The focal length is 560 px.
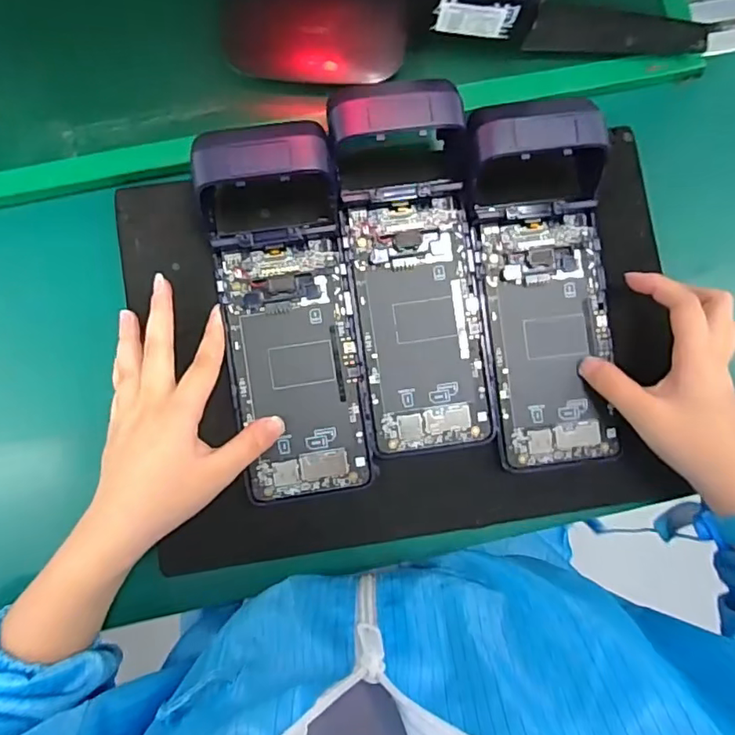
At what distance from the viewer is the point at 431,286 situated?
0.356 m

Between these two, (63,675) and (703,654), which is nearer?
(703,654)

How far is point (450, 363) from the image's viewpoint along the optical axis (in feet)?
1.164

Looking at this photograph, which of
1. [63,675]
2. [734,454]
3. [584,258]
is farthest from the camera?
[584,258]

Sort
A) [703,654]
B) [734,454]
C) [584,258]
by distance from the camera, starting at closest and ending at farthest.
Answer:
[703,654] < [734,454] < [584,258]

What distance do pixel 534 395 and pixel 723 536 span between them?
0.136 m

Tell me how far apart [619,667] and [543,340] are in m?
0.193

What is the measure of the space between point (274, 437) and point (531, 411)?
0.162 m

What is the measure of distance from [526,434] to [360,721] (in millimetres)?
190

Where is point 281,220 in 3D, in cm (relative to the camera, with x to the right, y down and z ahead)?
(-5.6, -9.6, 36.3)

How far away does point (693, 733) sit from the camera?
0.188m

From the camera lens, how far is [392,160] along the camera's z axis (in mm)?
377

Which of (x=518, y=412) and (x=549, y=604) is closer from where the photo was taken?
(x=549, y=604)

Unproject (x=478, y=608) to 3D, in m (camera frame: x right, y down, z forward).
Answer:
(0.053, 0.116, 0.269)

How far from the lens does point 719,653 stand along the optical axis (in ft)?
0.791

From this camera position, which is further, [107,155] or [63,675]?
[107,155]

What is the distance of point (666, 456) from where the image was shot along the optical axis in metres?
0.329

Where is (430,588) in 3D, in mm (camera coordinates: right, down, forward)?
(32, 112, 281)

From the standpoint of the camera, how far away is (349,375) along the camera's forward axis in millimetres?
350

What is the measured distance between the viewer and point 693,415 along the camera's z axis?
321 millimetres

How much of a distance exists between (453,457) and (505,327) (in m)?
0.089

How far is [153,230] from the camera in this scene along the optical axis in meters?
0.359

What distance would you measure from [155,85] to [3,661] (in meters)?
0.353
